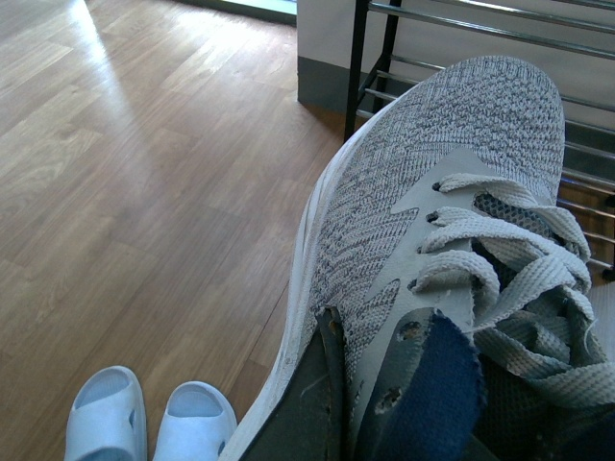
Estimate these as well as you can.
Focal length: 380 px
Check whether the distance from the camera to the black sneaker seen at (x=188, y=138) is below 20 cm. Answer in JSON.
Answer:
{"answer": null}
Tell me the distance from the camera to the grey knit sneaker seen at (x=423, y=192). Give it in cm. Answer in JSON.
Answer:
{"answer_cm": 10.6}
Compute the depth of the spot at pixel (x=560, y=360) in camera coordinates. Give it in cm. Answer in JSON.
Answer:
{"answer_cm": 8.7}
